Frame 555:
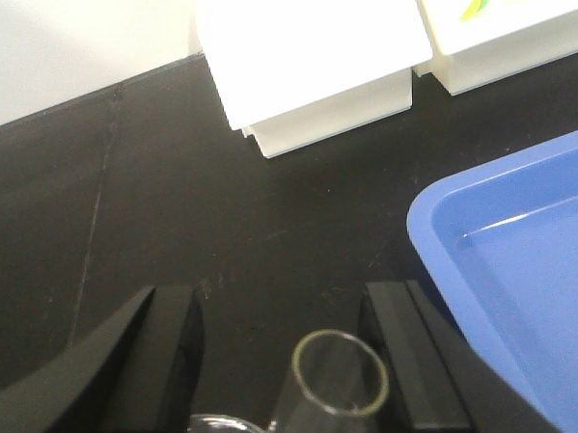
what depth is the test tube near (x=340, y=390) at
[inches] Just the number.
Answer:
3.5
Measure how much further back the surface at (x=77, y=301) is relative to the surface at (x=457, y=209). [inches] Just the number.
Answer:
3.1
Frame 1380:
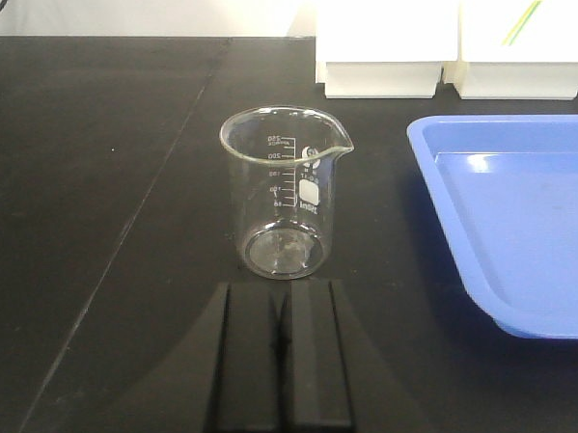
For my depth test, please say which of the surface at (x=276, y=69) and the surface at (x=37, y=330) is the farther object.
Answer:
surface at (x=276, y=69)
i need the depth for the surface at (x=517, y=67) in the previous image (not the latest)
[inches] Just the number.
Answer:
14.3
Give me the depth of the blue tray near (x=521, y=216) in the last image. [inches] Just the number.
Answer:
14.6
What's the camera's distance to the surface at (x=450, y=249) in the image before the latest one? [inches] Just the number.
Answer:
10.9
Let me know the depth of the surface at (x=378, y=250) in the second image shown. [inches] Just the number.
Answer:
13.6
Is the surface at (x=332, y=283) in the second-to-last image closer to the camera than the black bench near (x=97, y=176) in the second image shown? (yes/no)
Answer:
Yes.
